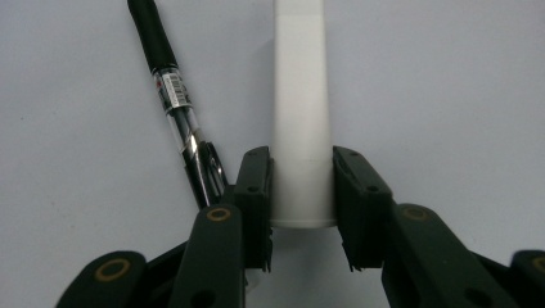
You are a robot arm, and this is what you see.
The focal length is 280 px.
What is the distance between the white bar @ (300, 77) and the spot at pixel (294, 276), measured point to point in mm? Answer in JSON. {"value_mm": 80}
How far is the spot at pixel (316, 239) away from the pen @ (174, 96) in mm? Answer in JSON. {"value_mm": 84}
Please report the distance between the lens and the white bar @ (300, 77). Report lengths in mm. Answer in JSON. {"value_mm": 87}
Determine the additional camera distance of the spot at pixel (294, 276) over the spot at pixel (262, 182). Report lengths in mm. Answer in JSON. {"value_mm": 44}
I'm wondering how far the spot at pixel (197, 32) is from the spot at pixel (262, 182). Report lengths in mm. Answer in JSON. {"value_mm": 95}
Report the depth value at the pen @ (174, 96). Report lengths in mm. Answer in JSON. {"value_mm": 114}
